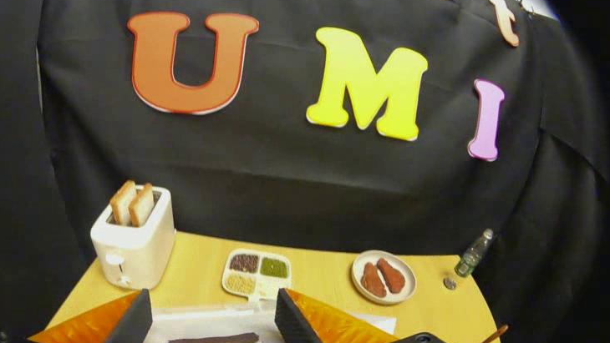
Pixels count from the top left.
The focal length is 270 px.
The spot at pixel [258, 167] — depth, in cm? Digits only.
63.8

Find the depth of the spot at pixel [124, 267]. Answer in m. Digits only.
0.343

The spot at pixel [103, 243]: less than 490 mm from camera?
yes

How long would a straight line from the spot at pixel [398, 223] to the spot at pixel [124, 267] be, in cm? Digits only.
74.2

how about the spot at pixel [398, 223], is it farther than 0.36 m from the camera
yes

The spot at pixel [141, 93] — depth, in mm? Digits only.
506

